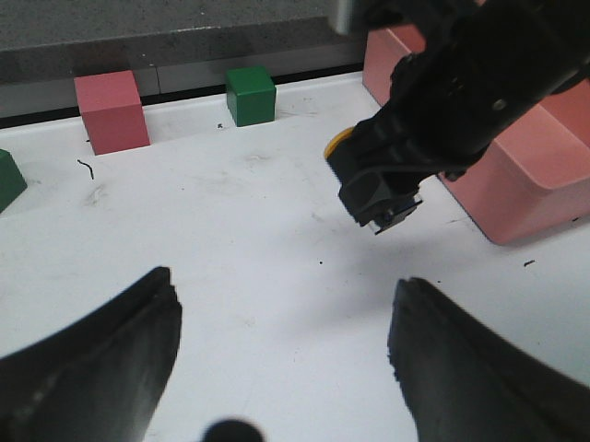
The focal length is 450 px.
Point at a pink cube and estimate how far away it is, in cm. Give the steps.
Position in the image: (109, 101)
Edge pixels: (103, 74), (120, 150)
Apparent span = sqrt((120 - 103)**2 + (150 - 74)**2) = 78 px
Physical span ~ 8.1 cm
Depth = focal length * physical span / apparent span = 450 * 8.1 / 78 = 46.7 cm
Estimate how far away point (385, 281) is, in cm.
42.9
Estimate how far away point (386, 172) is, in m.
0.278
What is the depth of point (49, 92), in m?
0.504
